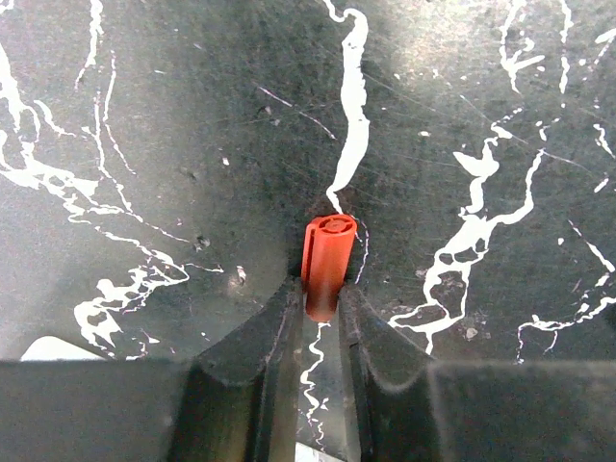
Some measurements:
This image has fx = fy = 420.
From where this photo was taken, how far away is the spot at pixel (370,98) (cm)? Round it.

11 centimetres

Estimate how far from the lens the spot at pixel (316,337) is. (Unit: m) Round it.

0.17 metres

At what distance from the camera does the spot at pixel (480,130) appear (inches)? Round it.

4 inches

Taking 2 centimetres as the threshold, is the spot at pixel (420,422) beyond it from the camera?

yes

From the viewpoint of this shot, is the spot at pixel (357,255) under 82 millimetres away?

no

